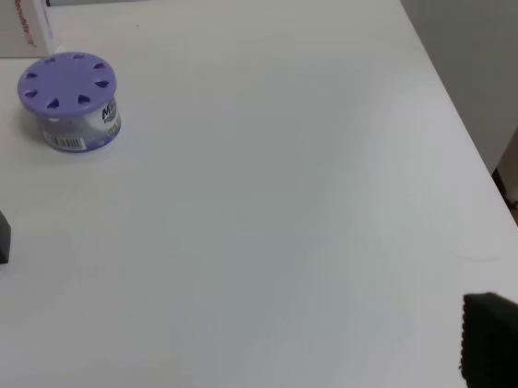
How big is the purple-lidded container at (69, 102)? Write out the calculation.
Actual size ≈ 8.2 cm
Edge pixels: (62, 53), (74, 152)
Size in the image = √((74 - 62)² + (152 - 53)²) = 100 px
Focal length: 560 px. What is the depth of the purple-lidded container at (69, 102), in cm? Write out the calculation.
Distance from the camera = focal length · actual size / size in the image = 560 · 8.2 / 100 = 45.9 cm
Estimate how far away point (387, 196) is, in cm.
46.7
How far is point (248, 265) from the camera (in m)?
0.413
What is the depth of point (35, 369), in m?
0.352
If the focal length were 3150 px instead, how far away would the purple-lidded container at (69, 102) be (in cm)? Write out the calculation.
Distance from the camera = focal length · actual size / size in the image = 3150 · 8.2 / 100 = 258.3 cm
